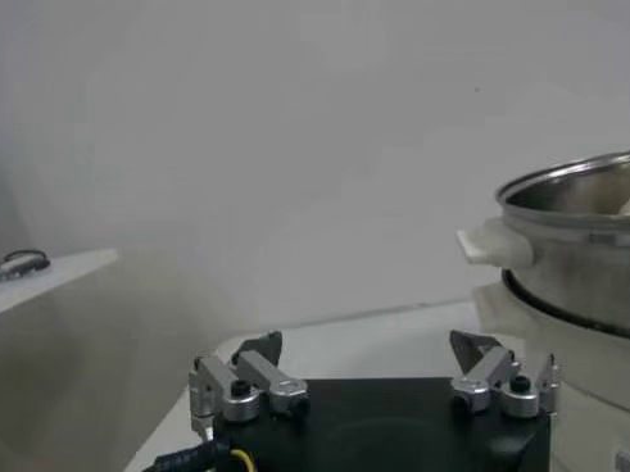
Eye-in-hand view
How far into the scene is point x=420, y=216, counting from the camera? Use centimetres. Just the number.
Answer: 66.5
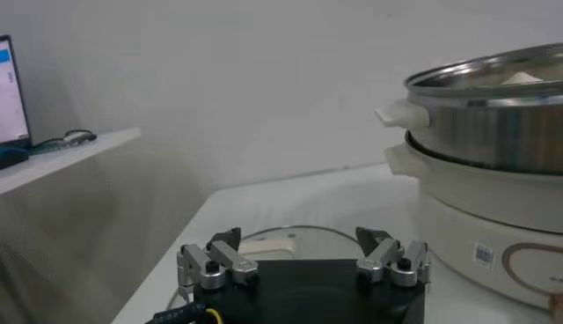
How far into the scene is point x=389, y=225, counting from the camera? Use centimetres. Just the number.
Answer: 45.6
